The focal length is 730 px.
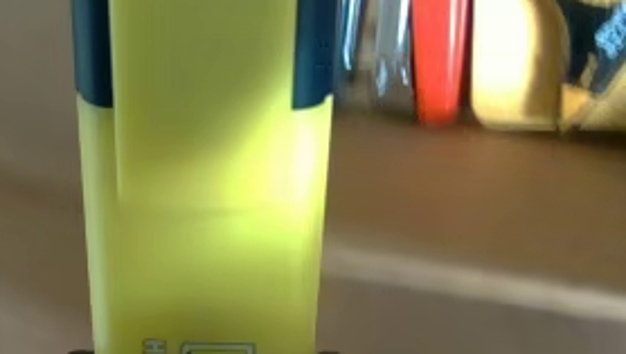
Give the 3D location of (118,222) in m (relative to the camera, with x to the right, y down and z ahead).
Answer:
(-0.019, 0.005, 0.071)

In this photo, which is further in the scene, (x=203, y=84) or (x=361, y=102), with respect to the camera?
(x=361, y=102)

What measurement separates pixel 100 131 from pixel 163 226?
11 millimetres

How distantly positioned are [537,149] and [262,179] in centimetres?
16.9

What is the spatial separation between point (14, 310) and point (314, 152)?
0.289 m

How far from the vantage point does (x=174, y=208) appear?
71mm

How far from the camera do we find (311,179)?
0.240 feet

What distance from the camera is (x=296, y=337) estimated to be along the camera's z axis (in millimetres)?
79

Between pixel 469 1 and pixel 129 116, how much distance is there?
170 millimetres

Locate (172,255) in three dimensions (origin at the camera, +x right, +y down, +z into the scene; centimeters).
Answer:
(-1.4, 0.8, 7.3)

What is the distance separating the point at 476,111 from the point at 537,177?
0.088 ft

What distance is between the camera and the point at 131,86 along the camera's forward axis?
6.6cm

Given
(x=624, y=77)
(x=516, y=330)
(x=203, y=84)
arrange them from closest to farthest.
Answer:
(x=203, y=84) → (x=624, y=77) → (x=516, y=330)

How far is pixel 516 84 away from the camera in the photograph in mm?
219

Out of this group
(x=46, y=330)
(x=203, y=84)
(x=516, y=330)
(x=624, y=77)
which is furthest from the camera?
(x=46, y=330)

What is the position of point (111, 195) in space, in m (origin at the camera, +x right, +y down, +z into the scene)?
(-0.020, 0.002, 0.070)

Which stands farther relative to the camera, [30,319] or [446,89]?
[30,319]

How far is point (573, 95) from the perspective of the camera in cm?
21.0

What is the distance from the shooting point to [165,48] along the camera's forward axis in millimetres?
65

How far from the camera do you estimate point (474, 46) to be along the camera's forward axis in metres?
0.220

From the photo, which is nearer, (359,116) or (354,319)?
(359,116)

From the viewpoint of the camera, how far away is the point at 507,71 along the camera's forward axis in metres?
0.219
